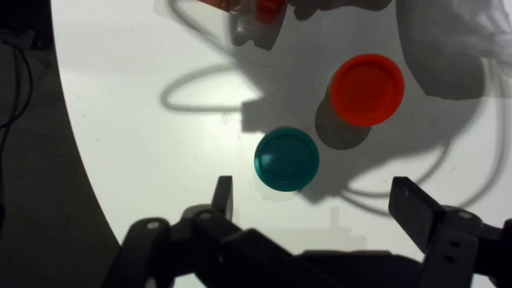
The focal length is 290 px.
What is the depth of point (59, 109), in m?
1.14
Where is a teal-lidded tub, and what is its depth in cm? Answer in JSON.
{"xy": [286, 159], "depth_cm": 22.6}
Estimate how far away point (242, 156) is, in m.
0.28
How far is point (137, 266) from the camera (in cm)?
8.7
